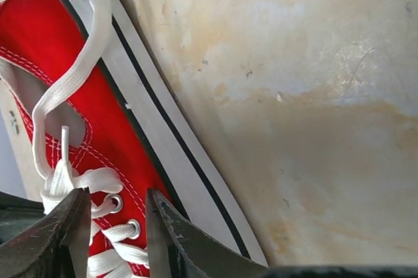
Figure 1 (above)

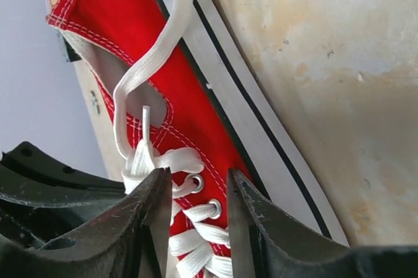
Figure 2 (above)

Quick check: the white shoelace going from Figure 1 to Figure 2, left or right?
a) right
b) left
a)
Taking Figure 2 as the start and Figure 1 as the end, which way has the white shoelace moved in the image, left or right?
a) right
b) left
b)
